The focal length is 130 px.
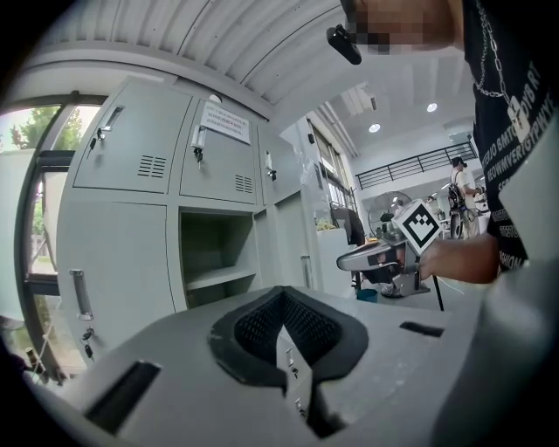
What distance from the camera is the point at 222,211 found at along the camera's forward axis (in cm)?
40.0

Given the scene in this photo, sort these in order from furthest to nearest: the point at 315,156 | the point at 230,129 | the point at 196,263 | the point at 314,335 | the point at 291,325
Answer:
the point at 315,156, the point at 196,263, the point at 230,129, the point at 291,325, the point at 314,335

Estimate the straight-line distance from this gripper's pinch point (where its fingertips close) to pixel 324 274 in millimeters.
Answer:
624

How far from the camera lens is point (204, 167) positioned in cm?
36.0

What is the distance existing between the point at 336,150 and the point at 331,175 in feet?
9.18

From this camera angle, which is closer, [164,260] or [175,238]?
[164,260]

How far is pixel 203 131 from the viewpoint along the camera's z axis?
366 millimetres

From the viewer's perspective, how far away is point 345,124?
4.37 m

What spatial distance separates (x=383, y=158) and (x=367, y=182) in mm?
1368

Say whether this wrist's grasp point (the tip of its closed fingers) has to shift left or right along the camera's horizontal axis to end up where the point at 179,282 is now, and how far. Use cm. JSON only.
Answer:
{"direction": "left", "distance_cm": 25.3}

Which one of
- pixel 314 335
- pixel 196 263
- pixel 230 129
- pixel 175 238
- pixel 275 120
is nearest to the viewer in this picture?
pixel 314 335

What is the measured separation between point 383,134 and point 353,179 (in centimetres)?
291.3

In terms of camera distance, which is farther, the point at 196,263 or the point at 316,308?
the point at 196,263

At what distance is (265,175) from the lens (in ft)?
1.79

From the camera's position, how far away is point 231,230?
65.2 cm

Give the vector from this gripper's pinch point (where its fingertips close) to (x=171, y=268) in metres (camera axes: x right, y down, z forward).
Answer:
(-0.268, 0.056, 0.143)

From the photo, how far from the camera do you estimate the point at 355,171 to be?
5871 mm

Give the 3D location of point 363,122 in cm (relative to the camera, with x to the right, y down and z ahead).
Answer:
(350.9, -423.9, 422.7)

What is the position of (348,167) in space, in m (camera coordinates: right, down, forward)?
(3.040, -2.481, 5.247)

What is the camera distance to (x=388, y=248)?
0.18 metres

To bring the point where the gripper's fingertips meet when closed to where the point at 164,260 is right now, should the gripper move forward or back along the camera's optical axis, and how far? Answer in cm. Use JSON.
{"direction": "forward", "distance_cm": 13.5}

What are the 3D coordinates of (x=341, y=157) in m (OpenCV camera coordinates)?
(2.808, -2.995, 5.377)

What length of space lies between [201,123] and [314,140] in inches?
96.96

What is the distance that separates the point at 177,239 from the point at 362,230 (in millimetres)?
2409

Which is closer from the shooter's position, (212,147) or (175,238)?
(175,238)

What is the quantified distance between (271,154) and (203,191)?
15.37 inches

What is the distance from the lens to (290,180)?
67.6cm
